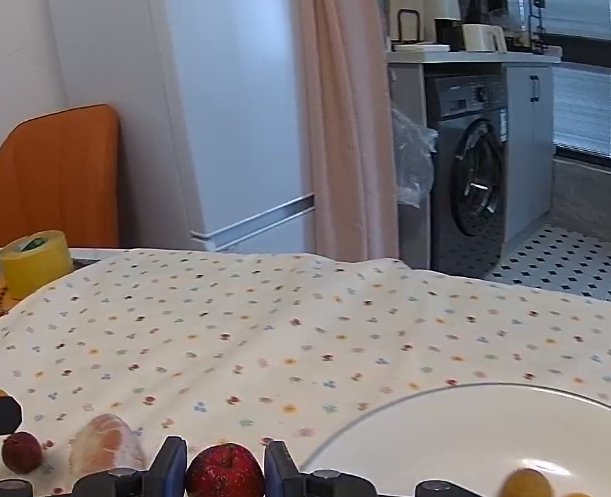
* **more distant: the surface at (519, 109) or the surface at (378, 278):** the surface at (519, 109)
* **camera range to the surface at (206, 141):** 97.6cm
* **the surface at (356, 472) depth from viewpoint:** 21.0cm
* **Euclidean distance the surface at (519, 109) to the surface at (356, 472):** 210.4cm
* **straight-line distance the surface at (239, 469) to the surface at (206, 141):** 91.8cm
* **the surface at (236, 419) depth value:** 28.9cm
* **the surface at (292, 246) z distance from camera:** 120.9cm
